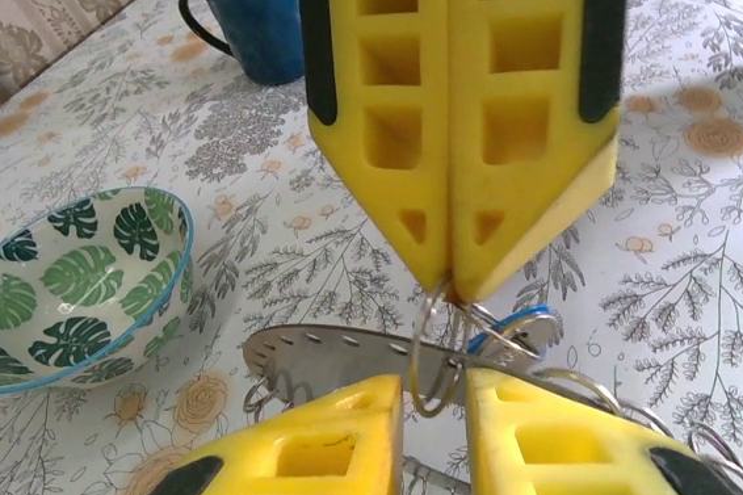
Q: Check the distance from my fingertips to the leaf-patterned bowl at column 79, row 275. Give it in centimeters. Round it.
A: 29 cm away.
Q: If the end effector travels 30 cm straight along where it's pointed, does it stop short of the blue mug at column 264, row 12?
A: Yes.
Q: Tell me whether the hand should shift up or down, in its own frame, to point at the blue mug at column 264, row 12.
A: You'd move up.
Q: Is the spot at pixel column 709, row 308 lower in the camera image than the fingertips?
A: No.
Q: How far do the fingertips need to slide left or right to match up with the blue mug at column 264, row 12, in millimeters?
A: That's 130 mm to the left.
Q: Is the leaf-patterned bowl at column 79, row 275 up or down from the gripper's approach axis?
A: Go down.
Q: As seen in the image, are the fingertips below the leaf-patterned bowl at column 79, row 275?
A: Yes.
